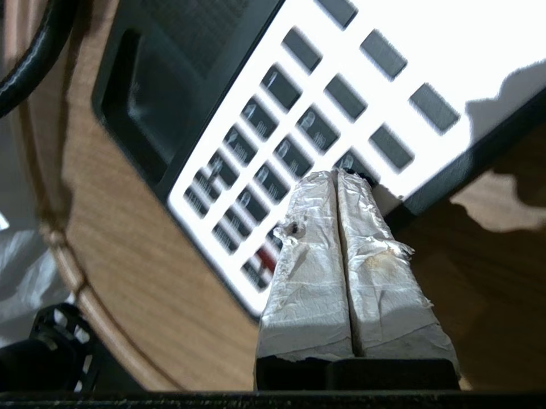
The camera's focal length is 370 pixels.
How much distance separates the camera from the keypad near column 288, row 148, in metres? About 0.125 m
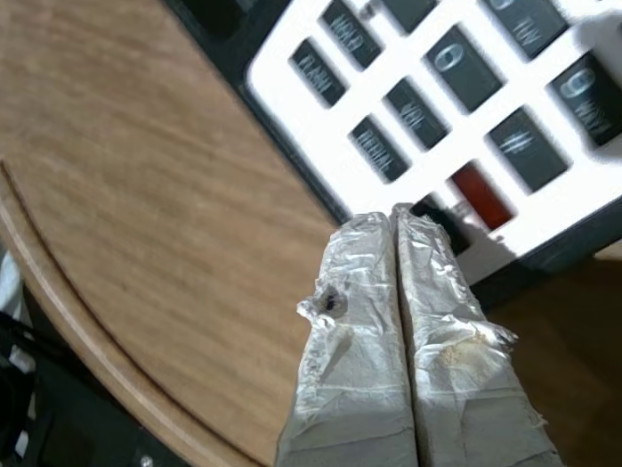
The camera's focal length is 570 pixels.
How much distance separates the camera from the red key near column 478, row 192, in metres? About 0.110 m
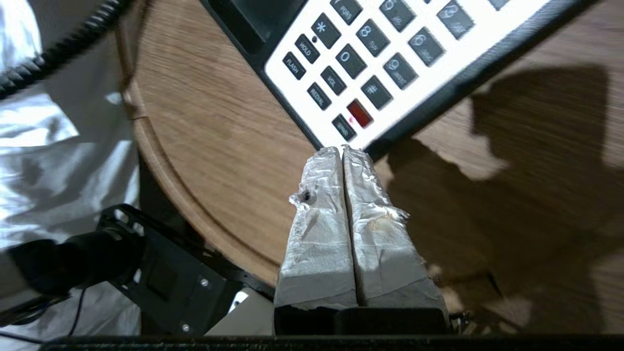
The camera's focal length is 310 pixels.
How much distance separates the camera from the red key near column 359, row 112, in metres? About 0.151 m
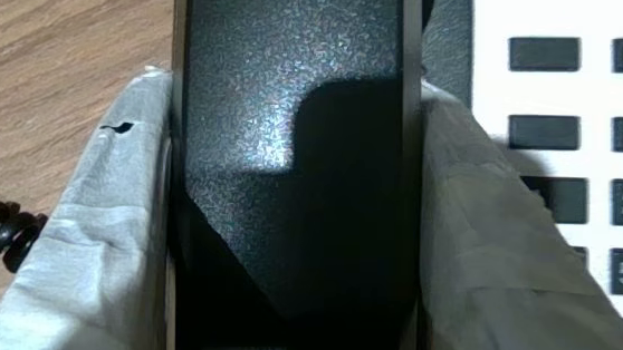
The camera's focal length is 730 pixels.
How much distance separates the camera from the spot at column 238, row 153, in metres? About 0.096 m
